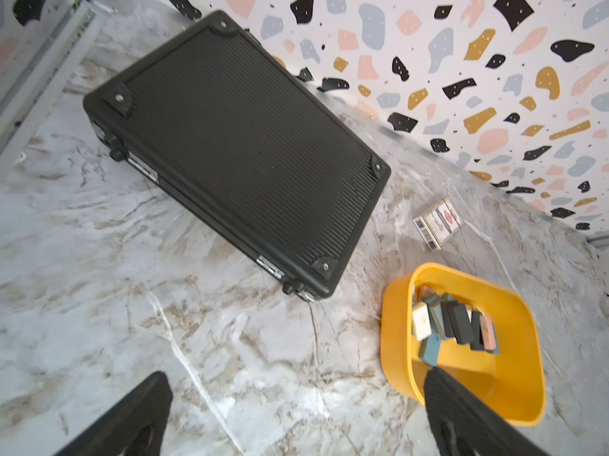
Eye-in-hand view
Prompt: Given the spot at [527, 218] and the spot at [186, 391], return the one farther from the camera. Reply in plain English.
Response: The spot at [527, 218] is more distant.

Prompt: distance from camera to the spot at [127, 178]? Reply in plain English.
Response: 280 millimetres or so.

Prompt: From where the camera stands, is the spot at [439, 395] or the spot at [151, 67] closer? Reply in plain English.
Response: The spot at [439, 395], I think.

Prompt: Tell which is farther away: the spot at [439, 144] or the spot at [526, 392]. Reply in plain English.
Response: The spot at [439, 144] is the more distant one.

